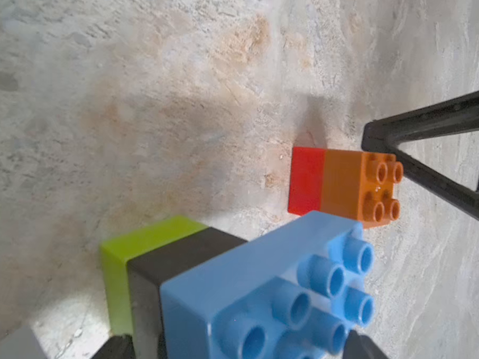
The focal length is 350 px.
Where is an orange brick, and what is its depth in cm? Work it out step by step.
Position in the image: (362, 176)
Edges: (322, 186), (394, 191)
Apparent size = sqrt((394 - 322)^2 + (191 - 186)^2) = 72 px
Real size: about 3.2 cm
Depth = focal length * real size / apparent size = 350 * 3.2 / 72 = 15.6 cm
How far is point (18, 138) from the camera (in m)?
0.092
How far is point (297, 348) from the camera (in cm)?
8.0
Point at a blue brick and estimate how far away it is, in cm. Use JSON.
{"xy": [264, 308], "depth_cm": 7.9}
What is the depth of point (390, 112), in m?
0.235
